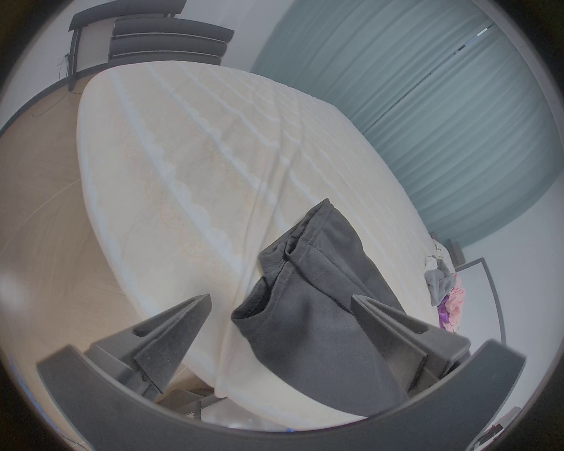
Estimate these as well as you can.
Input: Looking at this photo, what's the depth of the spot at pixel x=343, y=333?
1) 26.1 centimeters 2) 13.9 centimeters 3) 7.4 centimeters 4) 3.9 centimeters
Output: 2) 13.9 centimeters
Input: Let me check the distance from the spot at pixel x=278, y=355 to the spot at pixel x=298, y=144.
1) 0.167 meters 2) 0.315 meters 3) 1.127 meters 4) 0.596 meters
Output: 2) 0.315 meters
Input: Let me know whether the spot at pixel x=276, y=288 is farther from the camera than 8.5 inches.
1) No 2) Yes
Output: 1) No
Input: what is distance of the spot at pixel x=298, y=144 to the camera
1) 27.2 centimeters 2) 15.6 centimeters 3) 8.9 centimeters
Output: 1) 27.2 centimeters
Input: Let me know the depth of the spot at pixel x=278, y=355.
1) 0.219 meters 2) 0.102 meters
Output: 2) 0.102 meters
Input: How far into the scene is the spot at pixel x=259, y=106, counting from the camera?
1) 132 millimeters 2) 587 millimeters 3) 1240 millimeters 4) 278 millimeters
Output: 4) 278 millimeters
